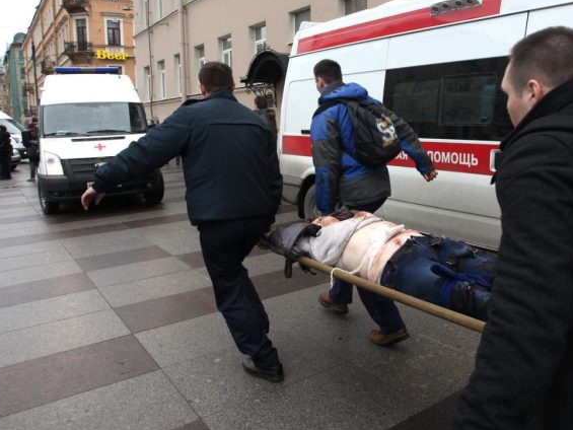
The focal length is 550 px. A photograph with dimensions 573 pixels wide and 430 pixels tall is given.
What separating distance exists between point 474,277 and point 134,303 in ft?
11.7

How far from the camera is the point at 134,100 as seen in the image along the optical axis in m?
11.1

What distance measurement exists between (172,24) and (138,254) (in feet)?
57.7

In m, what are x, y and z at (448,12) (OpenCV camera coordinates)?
(1.57, -1.96, 5.18)

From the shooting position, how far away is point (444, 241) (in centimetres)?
280

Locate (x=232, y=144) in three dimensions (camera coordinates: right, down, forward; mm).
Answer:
(-303, -407, 3234)

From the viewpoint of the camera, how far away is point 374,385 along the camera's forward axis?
331cm

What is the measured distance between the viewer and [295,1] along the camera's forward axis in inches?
547

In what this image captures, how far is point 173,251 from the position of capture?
23.4 feet

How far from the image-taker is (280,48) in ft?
48.9

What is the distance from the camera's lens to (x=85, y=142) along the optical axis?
9.78 metres

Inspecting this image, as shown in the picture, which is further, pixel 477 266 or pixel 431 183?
pixel 431 183

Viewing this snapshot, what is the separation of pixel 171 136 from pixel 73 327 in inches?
87.5

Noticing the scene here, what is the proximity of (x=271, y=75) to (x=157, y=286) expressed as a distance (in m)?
8.24

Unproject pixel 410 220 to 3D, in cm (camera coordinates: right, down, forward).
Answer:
(132, 6, 580)

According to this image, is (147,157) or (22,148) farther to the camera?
(22,148)

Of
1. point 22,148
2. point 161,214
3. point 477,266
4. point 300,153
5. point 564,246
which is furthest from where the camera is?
point 22,148

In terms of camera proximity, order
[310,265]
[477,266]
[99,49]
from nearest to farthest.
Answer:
[477,266] < [310,265] < [99,49]

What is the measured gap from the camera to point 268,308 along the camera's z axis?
15.6 feet

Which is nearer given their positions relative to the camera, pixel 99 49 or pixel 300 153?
pixel 300 153

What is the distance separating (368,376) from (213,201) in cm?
144

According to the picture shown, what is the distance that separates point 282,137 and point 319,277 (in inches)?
119

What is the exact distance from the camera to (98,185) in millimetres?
3287
